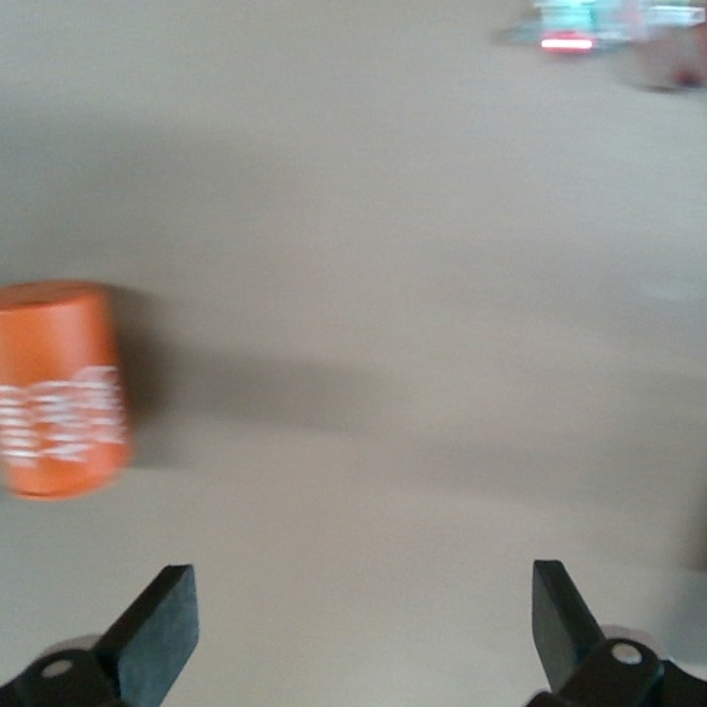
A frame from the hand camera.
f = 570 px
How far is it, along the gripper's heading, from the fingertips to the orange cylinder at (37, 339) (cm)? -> about 4.9 cm
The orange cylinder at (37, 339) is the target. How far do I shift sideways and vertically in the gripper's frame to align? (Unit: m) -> 0.124 m to the left and 0.066 m up
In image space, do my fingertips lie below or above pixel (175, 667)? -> above
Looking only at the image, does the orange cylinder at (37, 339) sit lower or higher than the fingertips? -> higher
